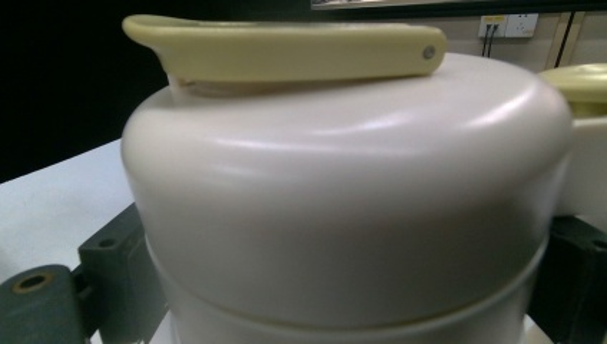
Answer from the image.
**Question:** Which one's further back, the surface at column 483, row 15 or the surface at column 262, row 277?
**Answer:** The surface at column 483, row 15

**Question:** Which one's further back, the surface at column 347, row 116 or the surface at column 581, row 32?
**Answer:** The surface at column 581, row 32

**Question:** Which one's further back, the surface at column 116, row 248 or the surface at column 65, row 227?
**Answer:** The surface at column 65, row 227

